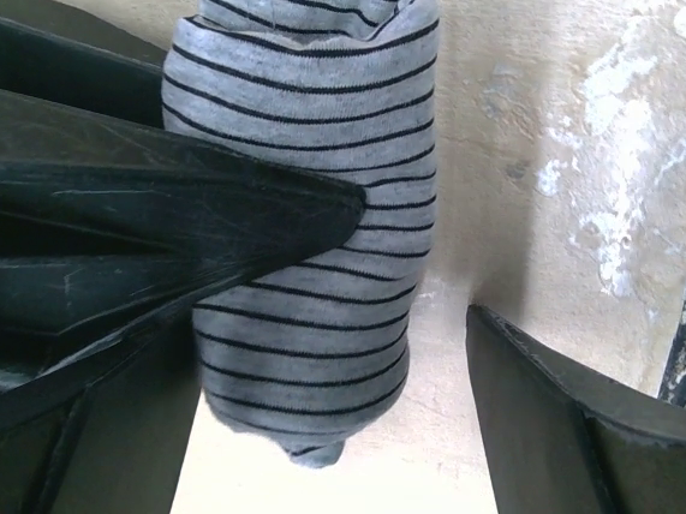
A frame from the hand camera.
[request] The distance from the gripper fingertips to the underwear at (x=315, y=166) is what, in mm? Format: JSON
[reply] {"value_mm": 56}
